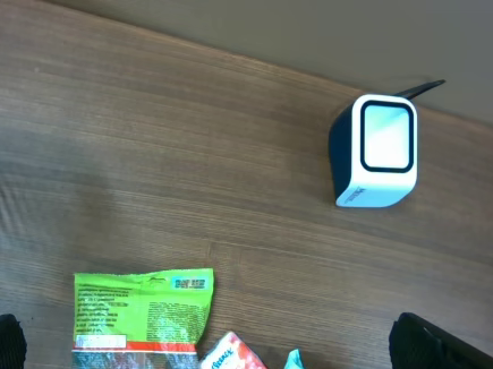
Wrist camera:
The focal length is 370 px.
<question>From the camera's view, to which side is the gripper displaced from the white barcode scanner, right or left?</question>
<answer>left</answer>
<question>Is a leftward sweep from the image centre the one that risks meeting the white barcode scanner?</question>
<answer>no</answer>
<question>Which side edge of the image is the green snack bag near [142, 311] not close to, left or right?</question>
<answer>right</answer>
